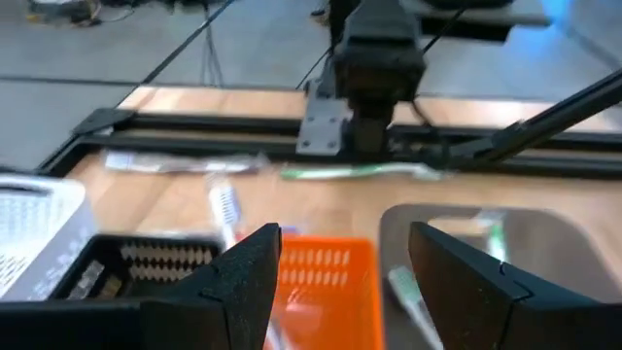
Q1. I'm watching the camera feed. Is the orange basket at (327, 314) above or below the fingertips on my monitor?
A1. Below

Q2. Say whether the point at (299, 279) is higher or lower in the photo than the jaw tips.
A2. Lower

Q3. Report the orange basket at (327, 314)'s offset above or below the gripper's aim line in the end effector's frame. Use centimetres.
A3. Down by 13 cm

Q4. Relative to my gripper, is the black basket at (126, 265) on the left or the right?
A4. Left

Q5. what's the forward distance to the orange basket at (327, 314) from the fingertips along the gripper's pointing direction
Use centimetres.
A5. 10 cm

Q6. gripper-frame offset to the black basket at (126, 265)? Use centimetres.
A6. Left by 17 cm, down by 10 cm and forward by 12 cm

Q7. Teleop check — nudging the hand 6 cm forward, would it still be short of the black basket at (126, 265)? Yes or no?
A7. Yes

